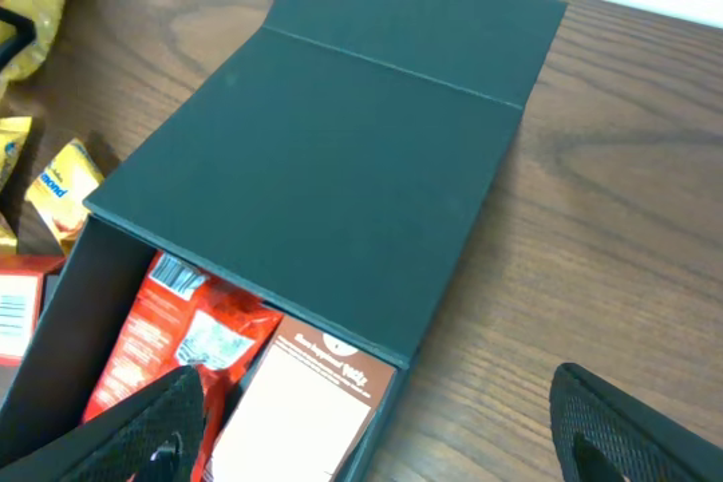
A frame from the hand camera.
The small yellow packet at pixel (70, 178) — how far ahead of the fingertips along the approach axis?
[1] 14 cm
[2] 23 cm
[3] 9 cm
2
Does reaching the small yellow packet at pixel (70, 178) mean moving the hand left or right?
[1] left
[2] right
1
